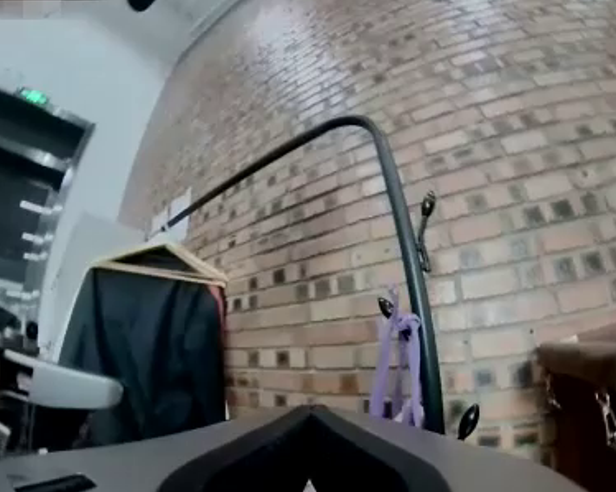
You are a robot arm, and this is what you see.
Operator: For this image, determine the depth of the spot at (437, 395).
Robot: 9.5in.
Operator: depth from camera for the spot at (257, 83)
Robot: 49.9in.
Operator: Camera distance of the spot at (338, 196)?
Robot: 28.1in.
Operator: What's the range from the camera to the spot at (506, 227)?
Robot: 17.6in.
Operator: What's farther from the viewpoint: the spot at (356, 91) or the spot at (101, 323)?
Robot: The spot at (356, 91).
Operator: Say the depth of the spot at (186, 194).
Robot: 50.8in.
